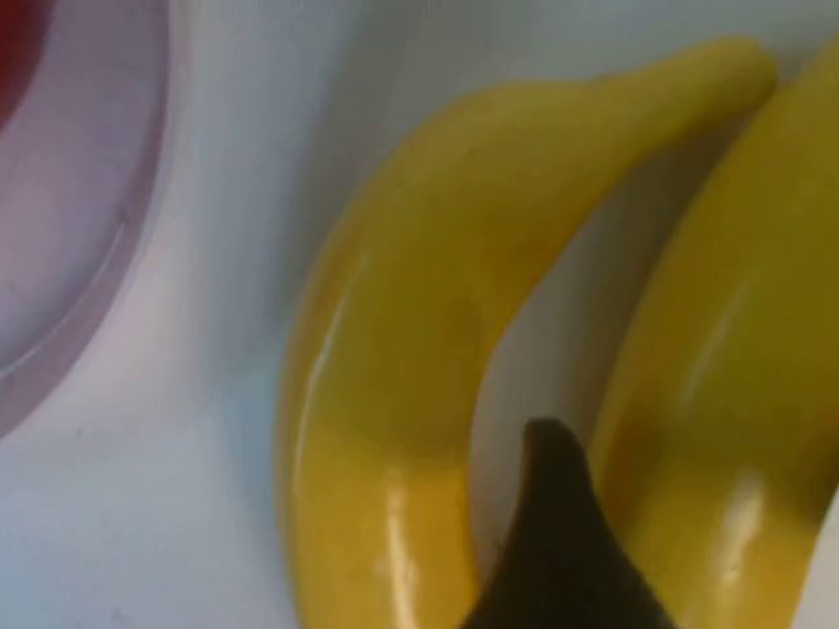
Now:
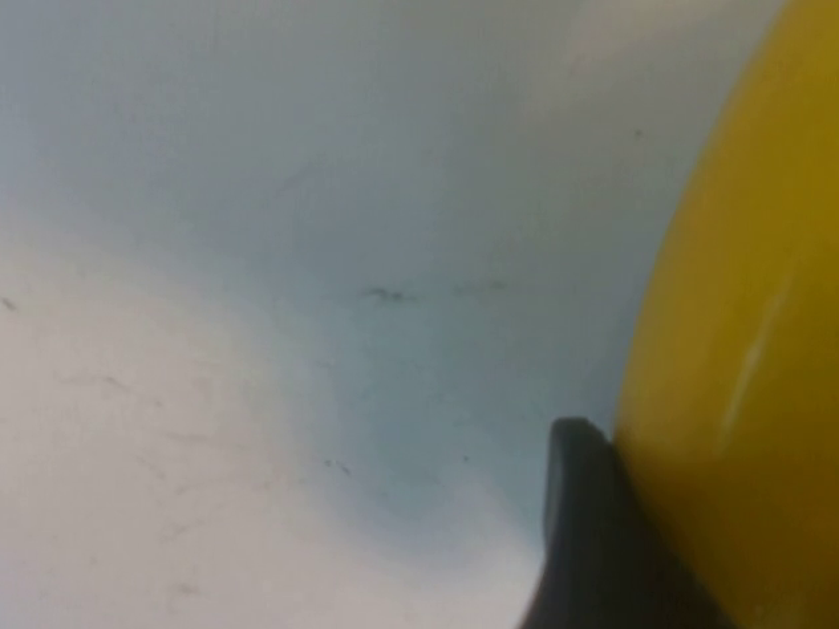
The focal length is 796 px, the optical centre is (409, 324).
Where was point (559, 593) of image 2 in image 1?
on the gripper
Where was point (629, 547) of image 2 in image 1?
on the gripper
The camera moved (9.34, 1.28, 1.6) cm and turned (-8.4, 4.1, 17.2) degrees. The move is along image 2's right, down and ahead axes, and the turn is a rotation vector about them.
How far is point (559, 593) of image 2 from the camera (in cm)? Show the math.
Same point in image 1: it moves with the camera, so can't triangulate
Depth ≈ 7.2 cm
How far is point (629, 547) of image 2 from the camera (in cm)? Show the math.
Same point in image 1: it moves with the camera, so can't triangulate
Depth ≈ 8.1 cm
